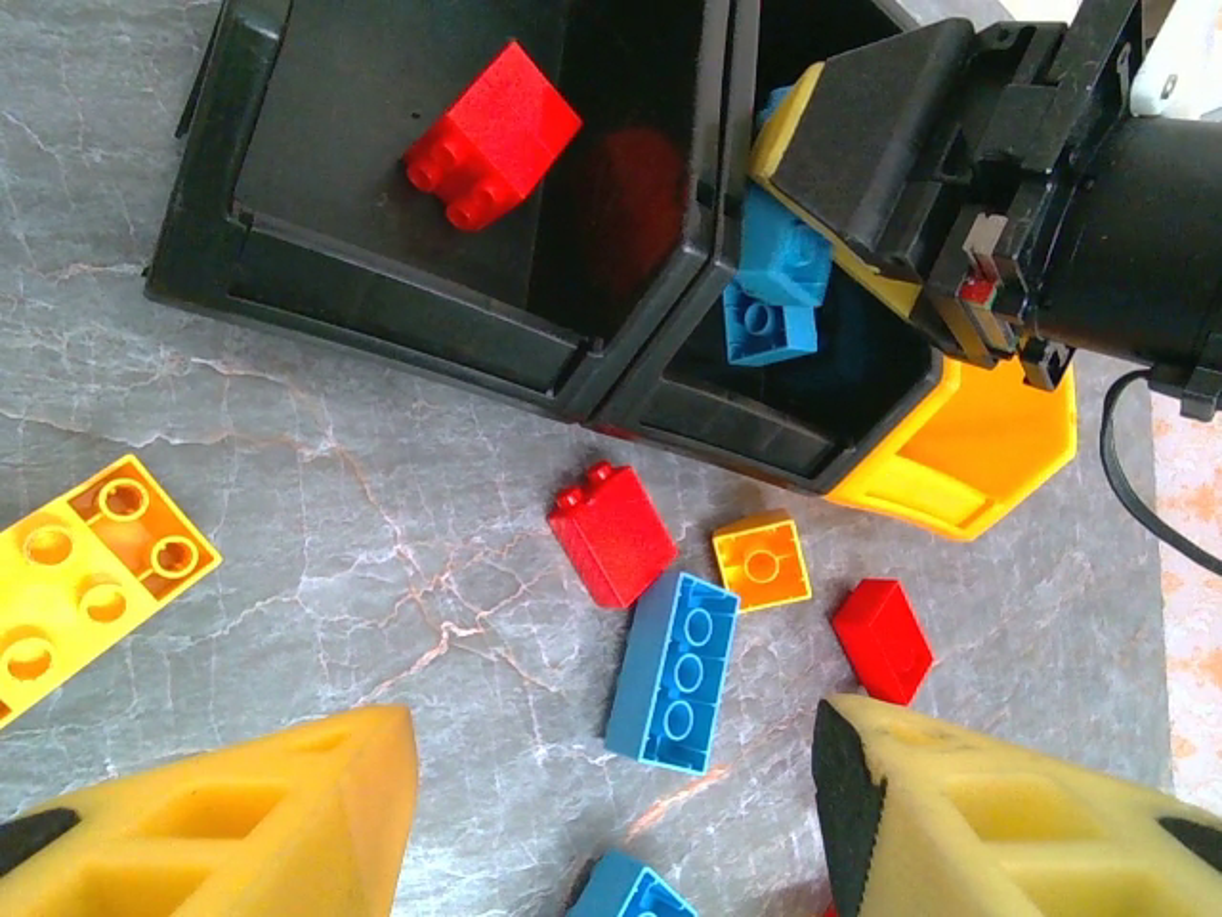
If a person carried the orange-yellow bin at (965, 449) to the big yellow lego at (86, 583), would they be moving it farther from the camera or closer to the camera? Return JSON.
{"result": "closer"}
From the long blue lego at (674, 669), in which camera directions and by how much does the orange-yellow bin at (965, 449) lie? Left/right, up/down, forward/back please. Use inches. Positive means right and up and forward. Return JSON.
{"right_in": 6.3, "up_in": 3.0, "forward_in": 4.9}
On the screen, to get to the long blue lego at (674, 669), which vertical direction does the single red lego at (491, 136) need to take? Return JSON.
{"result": "down"}
